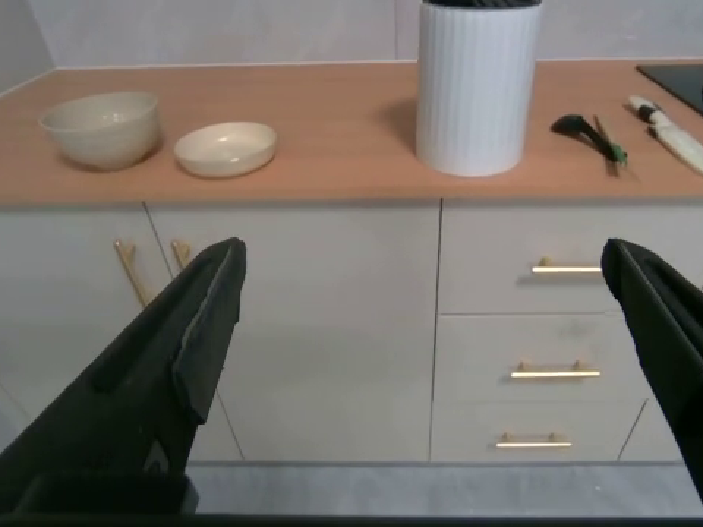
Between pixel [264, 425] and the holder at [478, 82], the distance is 707 mm.
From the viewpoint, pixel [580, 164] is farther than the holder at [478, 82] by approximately 82 mm.
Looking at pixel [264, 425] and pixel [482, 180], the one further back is pixel [264, 425].
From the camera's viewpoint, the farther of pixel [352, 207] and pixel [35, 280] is pixel [35, 280].
